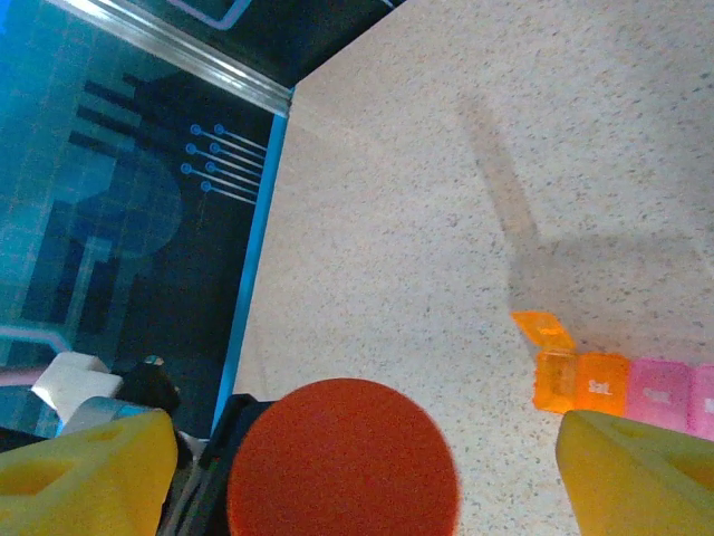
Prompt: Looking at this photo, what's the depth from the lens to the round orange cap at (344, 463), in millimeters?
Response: 93 millimeters

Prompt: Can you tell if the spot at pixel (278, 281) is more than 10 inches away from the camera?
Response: yes

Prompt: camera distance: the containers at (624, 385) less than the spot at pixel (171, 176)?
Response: yes

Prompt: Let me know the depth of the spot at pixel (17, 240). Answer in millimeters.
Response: 599 millimeters

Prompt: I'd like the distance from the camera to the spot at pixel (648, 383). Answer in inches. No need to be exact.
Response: 9 inches

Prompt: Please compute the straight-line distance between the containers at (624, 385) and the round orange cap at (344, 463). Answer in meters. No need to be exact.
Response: 0.21 meters

